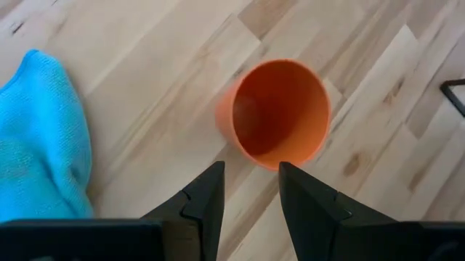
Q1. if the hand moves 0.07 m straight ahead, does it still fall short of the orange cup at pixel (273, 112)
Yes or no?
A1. Yes.

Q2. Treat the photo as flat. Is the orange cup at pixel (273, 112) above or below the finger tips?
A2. Above.

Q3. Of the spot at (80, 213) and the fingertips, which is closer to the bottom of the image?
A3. The spot at (80, 213).

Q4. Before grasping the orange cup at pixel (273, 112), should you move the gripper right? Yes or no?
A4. Yes.

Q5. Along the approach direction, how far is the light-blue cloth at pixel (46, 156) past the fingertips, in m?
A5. 0.071 m.

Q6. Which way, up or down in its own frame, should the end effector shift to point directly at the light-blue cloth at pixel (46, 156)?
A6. Down.

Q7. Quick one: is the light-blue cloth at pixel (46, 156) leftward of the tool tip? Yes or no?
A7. Yes.

